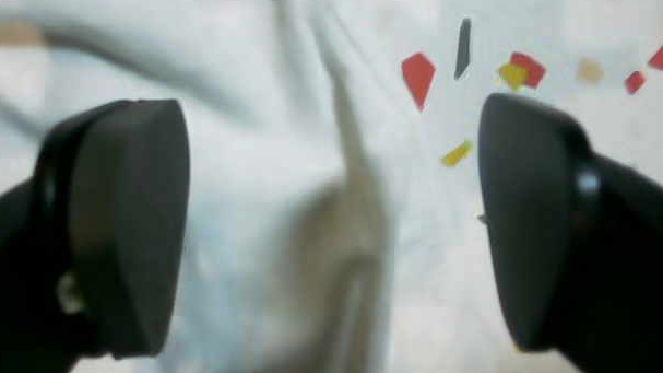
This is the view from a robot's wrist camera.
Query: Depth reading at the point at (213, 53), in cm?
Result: 14 cm
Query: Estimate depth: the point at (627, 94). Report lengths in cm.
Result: 17 cm
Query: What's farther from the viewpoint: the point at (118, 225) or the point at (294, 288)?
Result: the point at (294, 288)
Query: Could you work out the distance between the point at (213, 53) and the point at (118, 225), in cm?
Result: 7 cm
